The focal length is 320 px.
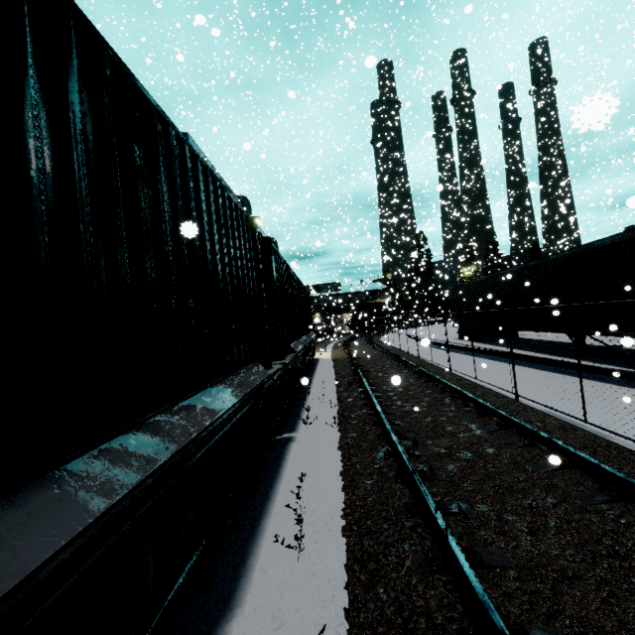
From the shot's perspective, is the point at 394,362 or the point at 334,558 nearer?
the point at 334,558

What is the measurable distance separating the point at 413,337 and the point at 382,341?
313 cm

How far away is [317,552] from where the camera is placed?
307 centimetres

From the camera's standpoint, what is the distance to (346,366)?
48.1 feet

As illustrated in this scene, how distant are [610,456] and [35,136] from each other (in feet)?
21.3

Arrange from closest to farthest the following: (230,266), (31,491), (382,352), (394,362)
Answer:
(31,491) < (230,266) < (394,362) < (382,352)

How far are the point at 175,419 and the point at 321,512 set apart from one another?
2437 mm

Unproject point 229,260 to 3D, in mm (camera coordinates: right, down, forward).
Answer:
(-1138, -739, 4113)

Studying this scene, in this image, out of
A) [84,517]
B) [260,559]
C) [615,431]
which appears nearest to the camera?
[84,517]

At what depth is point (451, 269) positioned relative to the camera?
71250 millimetres

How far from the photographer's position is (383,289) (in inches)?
2527

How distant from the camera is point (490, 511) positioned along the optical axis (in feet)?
11.0

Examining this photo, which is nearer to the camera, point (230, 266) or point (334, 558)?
point (334, 558)

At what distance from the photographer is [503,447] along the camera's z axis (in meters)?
4.80

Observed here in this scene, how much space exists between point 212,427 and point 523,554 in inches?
113

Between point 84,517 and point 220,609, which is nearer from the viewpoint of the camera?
point 84,517

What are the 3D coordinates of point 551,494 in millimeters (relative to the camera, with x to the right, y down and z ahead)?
(2610, 1978, 3547)

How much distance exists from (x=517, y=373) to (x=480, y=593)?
11.4m

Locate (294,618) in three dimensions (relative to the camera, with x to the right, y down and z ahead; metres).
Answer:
(-0.18, 2.27, 2.39)

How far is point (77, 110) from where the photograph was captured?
5.59 feet

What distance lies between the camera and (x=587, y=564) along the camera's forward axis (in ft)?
8.48

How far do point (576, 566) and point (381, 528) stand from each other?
63.9 inches

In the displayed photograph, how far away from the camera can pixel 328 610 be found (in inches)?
97.5
